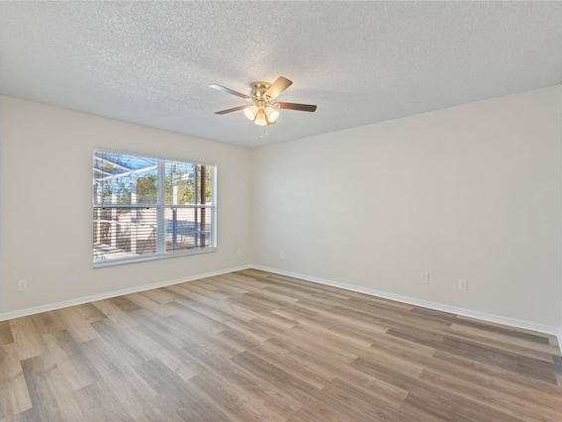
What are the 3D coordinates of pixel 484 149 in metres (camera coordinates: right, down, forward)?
(2.37, -0.72, 3.05)

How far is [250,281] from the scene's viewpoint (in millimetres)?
4762

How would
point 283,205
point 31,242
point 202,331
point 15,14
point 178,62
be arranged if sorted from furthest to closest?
point 283,205, point 31,242, point 202,331, point 178,62, point 15,14

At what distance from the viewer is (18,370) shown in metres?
2.24

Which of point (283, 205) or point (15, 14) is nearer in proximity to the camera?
point (15, 14)

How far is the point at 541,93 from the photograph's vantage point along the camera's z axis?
8.86ft

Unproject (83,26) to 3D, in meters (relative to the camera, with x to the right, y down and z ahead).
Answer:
(-1.37, -1.29, 1.97)

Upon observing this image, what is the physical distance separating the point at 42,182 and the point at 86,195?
47 centimetres

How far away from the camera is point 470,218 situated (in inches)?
124

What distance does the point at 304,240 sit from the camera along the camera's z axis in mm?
4934

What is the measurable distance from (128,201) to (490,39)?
465 centimetres

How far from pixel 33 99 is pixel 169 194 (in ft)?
6.61

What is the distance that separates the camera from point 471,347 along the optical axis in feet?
8.08

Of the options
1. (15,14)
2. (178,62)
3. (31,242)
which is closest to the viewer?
(15,14)

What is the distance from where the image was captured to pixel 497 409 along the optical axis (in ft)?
5.60

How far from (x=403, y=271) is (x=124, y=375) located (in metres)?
3.31

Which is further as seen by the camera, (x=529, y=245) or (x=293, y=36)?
(x=529, y=245)

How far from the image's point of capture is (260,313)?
336cm

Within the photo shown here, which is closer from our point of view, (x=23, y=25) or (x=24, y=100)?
(x=23, y=25)

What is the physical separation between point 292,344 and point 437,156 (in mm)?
2853

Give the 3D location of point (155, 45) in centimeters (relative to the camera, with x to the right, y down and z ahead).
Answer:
(-96, -128, 216)

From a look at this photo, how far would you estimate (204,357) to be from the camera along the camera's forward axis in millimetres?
2419

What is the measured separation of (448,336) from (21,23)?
172 inches
